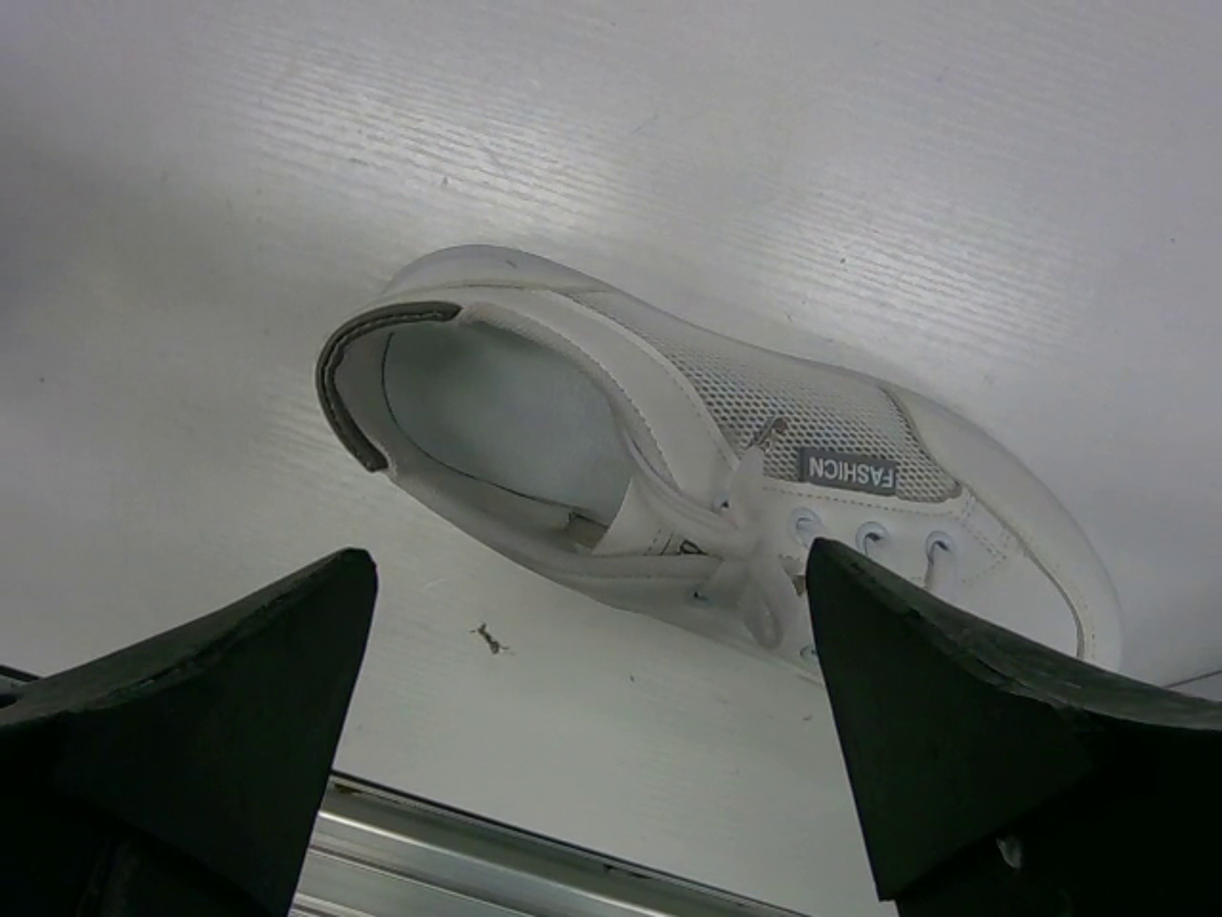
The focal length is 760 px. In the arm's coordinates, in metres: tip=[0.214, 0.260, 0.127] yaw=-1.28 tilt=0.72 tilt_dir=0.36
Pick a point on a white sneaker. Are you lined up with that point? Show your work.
White sneaker: at (659, 463)
Going straight down, the gripper lands at: (599, 528)
Offset right in the image: about 0.014 m
Offset up in the image: about 0.016 m
Image right, in the arm's axes = (cos(yaw), sin(yaw)) = (cos(-1.28), sin(-1.28)) = (0.287, -0.958)
Image up, in the arm's axes = (-sin(yaw), cos(yaw)) = (0.958, 0.287)
Move = offset right * image right + offset up * image up = 0.014 * (0.287, -0.958) + 0.016 * (0.958, 0.287) = (0.019, -0.009) m
New position = tip + move = (0.214, 0.260) + (0.019, -0.009) = (0.233, 0.251) m
Length of the move = sqrt(0.019^2 + (-0.009)^2) = 0.021 m
Lined up (within 0.02 m)? 0.021 >= 0.02, so no
